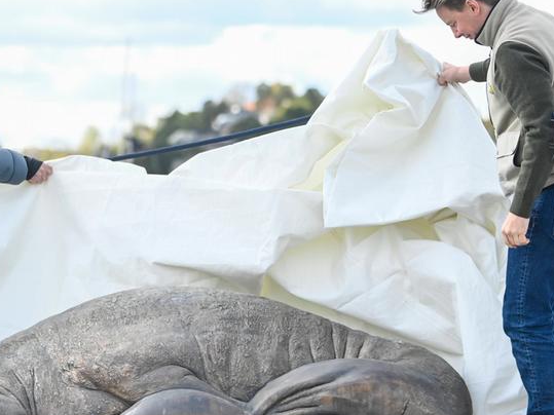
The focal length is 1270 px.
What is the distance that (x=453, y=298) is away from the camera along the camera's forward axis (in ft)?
17.1

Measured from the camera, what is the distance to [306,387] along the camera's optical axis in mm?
4632

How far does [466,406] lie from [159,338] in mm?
1204

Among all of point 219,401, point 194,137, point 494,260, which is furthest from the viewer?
point 194,137

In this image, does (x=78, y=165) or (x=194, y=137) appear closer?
(x=78, y=165)

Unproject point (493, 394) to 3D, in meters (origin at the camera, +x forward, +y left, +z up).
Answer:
(5.00, -0.85, -0.73)

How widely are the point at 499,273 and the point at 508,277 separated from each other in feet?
1.99

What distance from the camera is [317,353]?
4.97 m

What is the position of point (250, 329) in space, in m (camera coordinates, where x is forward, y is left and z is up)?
(4.93, 0.10, -0.47)

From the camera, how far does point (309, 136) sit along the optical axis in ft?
18.6

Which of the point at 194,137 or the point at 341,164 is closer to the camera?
the point at 341,164

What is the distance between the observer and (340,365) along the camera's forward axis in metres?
4.71

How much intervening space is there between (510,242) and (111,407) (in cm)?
157

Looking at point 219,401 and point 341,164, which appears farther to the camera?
point 341,164

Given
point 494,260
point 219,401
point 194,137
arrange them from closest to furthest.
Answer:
1. point 219,401
2. point 494,260
3. point 194,137

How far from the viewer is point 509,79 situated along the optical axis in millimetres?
4551

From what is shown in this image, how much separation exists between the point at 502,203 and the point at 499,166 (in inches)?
17.1

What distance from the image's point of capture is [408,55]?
18.2ft

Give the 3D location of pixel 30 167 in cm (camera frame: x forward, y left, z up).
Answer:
(546, 107, 17)

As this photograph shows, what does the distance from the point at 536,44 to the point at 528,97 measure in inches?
7.9

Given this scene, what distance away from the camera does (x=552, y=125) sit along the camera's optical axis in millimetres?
4508

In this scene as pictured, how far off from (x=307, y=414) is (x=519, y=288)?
2.96 ft

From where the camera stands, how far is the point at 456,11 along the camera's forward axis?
4.79 metres
